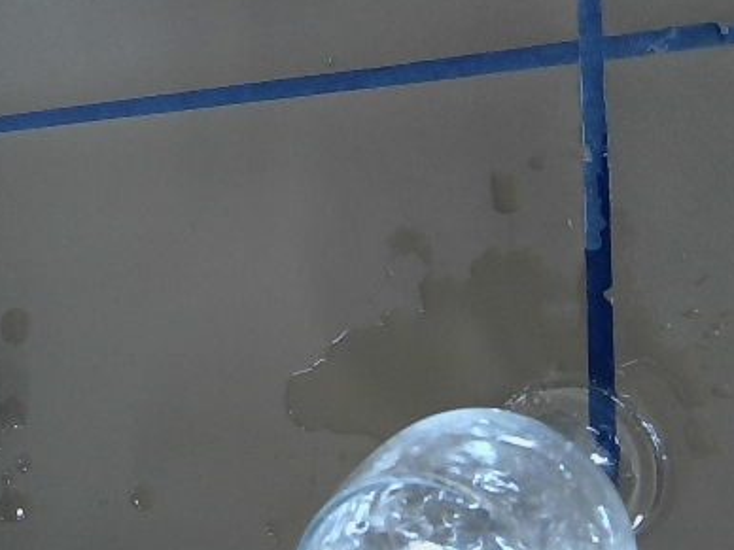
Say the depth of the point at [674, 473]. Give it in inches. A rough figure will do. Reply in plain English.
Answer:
The camera sees the point at [674, 473] at a depth of 14 in.
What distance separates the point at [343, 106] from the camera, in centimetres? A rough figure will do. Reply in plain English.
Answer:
From where the picture was taken, the point at [343, 106] is about 42 cm away.
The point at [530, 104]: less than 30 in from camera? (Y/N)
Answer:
Y
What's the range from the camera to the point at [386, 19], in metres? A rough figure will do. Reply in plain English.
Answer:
The camera sees the point at [386, 19] at a depth of 0.41 m.
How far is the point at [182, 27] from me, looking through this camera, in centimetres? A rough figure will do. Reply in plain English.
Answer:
The z-distance from the camera to the point at [182, 27] is 45 cm.
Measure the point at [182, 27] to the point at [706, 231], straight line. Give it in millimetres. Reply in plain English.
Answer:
Measured point to point, the point at [182, 27] and the point at [706, 231] are 274 mm apart.
